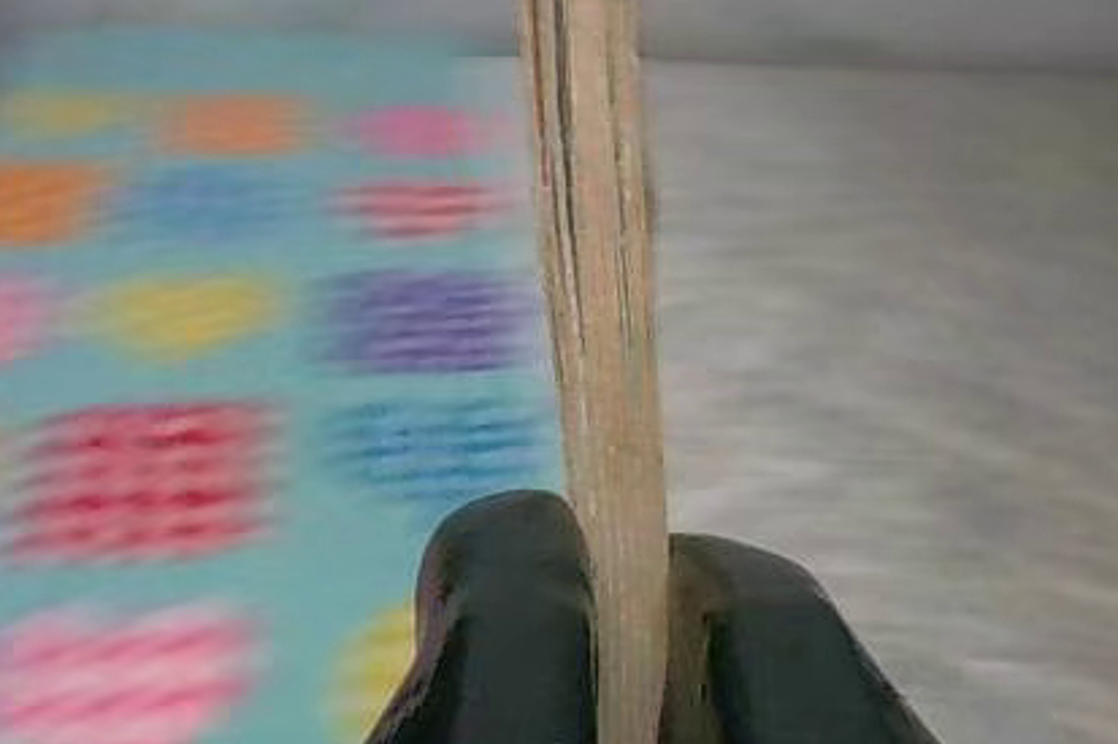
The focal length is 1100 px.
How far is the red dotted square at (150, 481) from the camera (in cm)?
61.3
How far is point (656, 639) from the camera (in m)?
0.087
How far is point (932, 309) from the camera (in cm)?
86.4
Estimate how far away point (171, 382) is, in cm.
70.8
